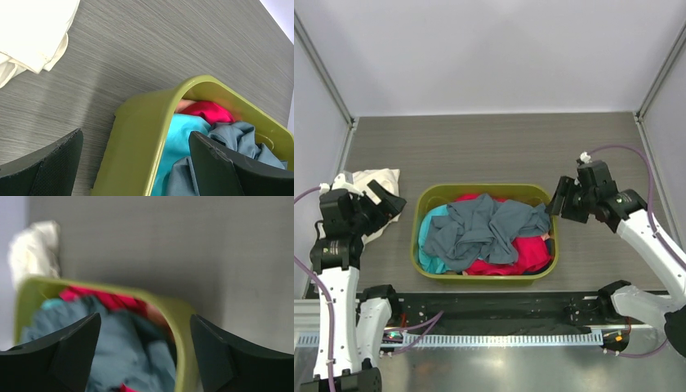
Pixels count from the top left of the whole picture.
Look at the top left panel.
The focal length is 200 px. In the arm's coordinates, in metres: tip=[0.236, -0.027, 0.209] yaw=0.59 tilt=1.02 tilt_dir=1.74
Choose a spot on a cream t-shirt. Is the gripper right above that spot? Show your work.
Cream t-shirt: pixel (20, 25)
Going straight down, the gripper lands at: (68, 120)
Gap right in the image ≈ -0.071 m
Gap up in the image ≈ 0.112 m
Image right, in the arm's axes = (cos(yaw), sin(yaw)) = (cos(0.59), sin(0.59)) = (0.831, 0.556)
Image up, in the arm's axes = (-sin(yaw), cos(yaw)) = (-0.556, 0.831)
Move = gap right × image right + gap up × image up = -0.071 × (0.831, 0.556) + 0.112 × (-0.556, 0.831) = (-0.121, 0.054) m
Target = tip + move = (0.236, -0.027) + (-0.121, 0.054) = (0.115, 0.027) m
Distance to move = √((-0.121)² + 0.054²) = 0.133 m
Lined up (within 0.02 m)? 0.133 ≥ 0.02, so no
